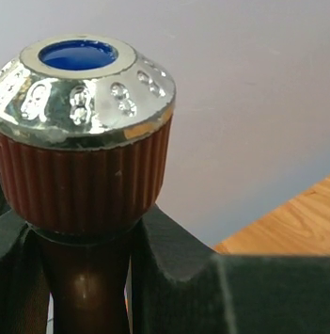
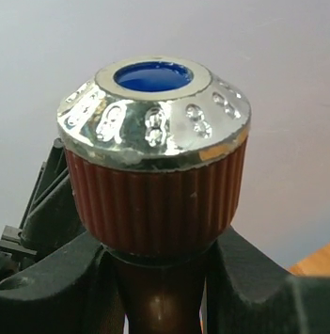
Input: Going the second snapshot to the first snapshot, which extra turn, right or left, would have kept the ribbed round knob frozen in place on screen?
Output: left
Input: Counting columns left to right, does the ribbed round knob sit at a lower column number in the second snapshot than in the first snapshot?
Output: no
